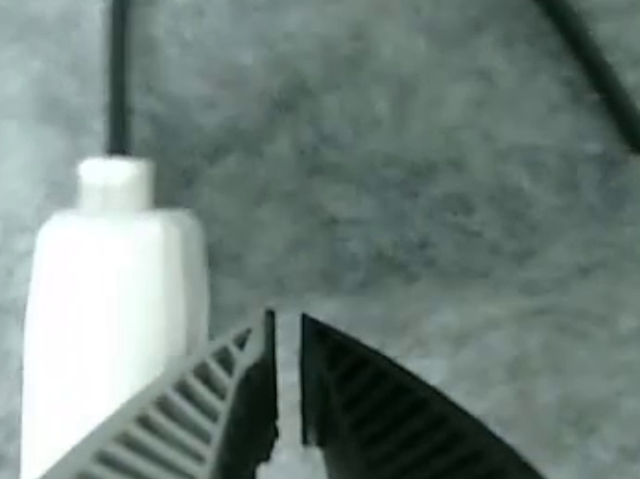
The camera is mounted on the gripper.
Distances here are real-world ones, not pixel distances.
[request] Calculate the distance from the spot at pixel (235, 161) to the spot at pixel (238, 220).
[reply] 9 millimeters.
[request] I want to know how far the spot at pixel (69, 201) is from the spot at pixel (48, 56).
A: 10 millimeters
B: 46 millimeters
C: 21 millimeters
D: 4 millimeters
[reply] C
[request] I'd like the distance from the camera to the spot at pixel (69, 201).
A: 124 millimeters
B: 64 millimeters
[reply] A
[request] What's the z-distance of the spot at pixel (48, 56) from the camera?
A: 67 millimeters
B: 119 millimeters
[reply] B
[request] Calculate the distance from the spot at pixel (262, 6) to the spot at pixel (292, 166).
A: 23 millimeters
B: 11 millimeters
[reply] A
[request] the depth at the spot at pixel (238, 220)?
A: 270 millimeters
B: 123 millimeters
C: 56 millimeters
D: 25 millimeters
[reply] B
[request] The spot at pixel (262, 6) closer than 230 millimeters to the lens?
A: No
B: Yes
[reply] B
